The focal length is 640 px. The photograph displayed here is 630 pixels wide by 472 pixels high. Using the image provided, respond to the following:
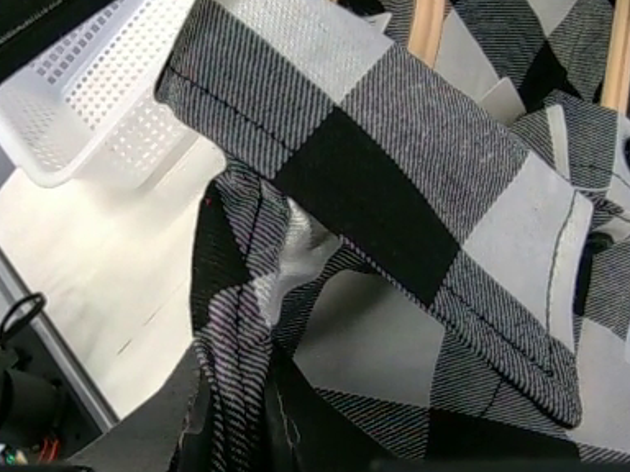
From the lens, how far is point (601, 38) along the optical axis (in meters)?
0.223

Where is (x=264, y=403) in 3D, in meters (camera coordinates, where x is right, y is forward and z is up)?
(-0.009, 0.109, -0.029)

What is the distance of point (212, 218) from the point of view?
0.391 feet

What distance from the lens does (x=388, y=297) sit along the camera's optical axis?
15.7 centimetres

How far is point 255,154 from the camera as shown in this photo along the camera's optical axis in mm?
119

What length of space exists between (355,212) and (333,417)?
0.135ft

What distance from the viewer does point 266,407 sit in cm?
10.6

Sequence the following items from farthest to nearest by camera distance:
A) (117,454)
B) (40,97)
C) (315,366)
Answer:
(40,97) > (315,366) > (117,454)

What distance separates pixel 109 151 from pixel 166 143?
0.217ft

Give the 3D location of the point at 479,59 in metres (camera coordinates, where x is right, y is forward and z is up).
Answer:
(0.051, 0.210, 0.055)

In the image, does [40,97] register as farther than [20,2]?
Yes

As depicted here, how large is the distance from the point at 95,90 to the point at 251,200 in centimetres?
61.7

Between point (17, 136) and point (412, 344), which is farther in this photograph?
point (17, 136)

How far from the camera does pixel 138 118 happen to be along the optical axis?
0.514 meters

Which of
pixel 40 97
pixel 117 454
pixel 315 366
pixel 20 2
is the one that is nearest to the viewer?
pixel 117 454

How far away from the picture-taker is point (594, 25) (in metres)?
0.224

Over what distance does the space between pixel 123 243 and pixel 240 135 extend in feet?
1.608

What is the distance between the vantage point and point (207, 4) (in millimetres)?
121

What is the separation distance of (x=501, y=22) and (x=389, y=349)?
0.390ft

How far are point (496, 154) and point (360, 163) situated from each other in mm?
35

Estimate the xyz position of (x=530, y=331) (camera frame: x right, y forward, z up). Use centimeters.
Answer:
(4.4, 13.6, -2.0)

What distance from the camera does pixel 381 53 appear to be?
131 millimetres
